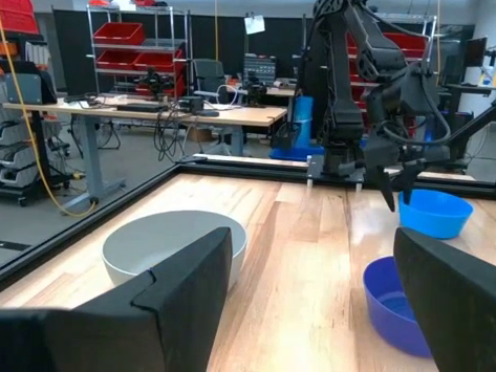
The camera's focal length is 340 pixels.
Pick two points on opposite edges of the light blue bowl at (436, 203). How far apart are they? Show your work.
Physical size ≈ 10.6 cm
Opposite edges: (399, 201), (464, 223)
Size in the image = √((464 - 399)² + (223 - 201)²) = 69 px
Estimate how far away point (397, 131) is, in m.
0.549
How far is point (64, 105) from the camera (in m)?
2.354
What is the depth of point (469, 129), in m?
0.698
